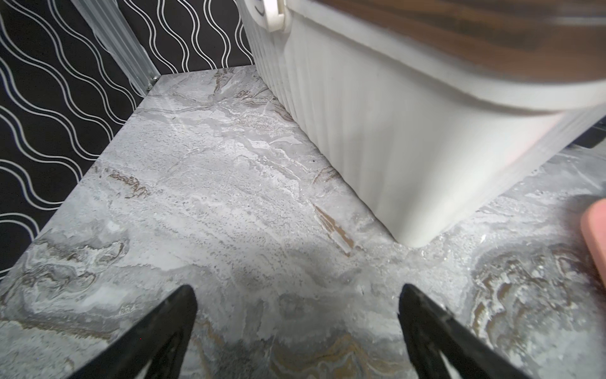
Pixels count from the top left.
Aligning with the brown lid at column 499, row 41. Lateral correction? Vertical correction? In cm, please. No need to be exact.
5 cm right and 9 cm up.
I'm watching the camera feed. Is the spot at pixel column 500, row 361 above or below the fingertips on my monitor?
Below.
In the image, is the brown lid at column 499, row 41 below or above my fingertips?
Above.
